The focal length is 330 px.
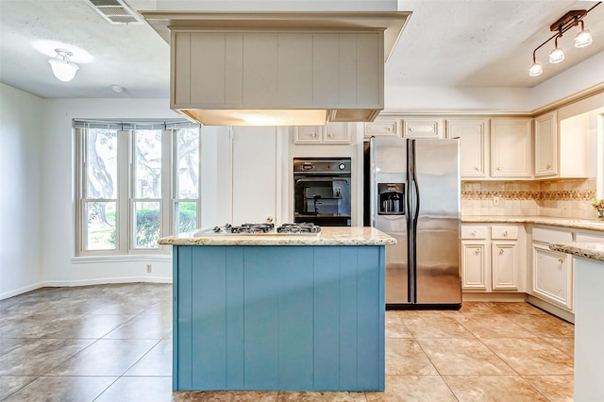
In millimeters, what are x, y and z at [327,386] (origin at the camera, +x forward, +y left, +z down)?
(1923, -146, 1080)

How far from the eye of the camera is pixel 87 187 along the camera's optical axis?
4477mm

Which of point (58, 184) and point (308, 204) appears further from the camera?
point (58, 184)

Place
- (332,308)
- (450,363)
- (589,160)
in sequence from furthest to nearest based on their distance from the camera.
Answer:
(589,160) → (450,363) → (332,308)

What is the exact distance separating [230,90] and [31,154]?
3.63m

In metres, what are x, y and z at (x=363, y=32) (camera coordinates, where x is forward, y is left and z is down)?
(2.09, -0.39, -1.07)

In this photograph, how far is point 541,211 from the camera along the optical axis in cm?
411

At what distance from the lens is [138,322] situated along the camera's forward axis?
3.06 metres

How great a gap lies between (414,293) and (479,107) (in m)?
2.33

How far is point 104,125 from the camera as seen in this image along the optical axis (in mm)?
4426

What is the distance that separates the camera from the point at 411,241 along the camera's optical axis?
11.3ft

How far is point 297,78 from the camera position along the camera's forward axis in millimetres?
2094

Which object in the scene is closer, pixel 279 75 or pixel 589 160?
pixel 279 75

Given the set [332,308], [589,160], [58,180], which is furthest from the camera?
[58,180]

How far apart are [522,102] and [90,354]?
4980mm

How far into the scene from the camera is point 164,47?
3.00 metres

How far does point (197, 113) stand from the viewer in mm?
2279

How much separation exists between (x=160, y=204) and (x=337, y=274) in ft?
11.1

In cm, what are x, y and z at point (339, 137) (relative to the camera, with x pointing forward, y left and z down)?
(356, -40, -69)

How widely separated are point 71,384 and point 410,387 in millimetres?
2066

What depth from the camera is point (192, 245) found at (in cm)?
192

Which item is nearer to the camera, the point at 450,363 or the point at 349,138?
the point at 450,363

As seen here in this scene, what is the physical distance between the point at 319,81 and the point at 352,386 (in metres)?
1.85
